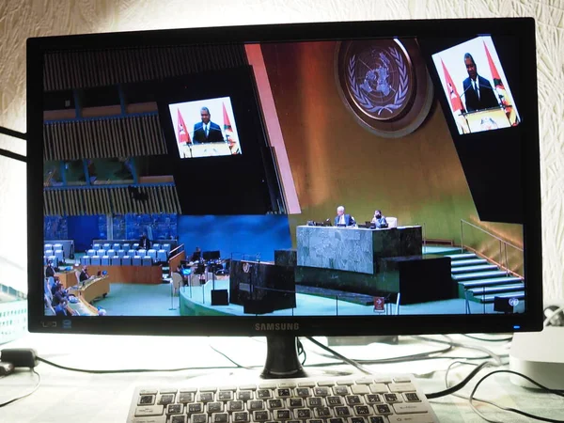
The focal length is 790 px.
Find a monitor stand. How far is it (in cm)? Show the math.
Location: (282, 358)
Edge pixels: (277, 335), (285, 377)
Size in pixels = sqrt((285 - 277)^2 + (377 - 335)^2) = 43 px
Real size ≈ 4.8 cm
Depth = focal length * real size / size in pixels = 790 * 4.8 / 43 = 88.2 cm
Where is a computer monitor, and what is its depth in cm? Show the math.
Location: (294, 173)
Edge pixels: (27, 158), (539, 188)
Size in pixels = sqrt((539 - 27)^2 + (188 - 158)^2) = 513 px
Real size ≈ 54.7 cm
Depth = focal length * real size / size in pixels = 790 * 54.7 / 513 = 84.2 cm
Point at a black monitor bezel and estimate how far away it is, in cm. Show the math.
Location: (297, 322)
Edge pixels: (30, 191), (538, 183)
Size in pixels = sqrt((538 - 30)^2 + (191 - 183)^2) = 508 px
Real size ≈ 54.1 cm
Depth = focal length * real size / size in pixels = 790 * 54.1 / 508 = 84.1 cm
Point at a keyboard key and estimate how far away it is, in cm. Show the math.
Location: (410, 408)
Edge pixels: (394, 409), (427, 408)
Size in pixels = sqrt((427 - 394)^2 + (409 - 408)^2) = 33 px
Real size ≈ 3.1 cm
Depth = focal length * real size / size in pixels = 790 * 3.1 / 33 = 74.2 cm
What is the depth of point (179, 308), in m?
0.86
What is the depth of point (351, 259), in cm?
84.2
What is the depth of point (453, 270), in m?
0.84
